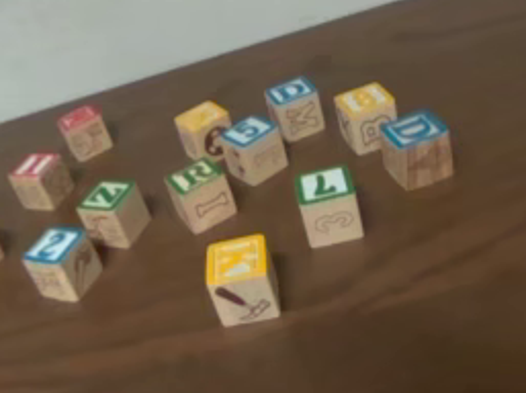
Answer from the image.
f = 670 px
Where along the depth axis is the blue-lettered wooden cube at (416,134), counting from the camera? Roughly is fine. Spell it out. Fifteen inches
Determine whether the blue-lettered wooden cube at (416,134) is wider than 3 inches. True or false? False
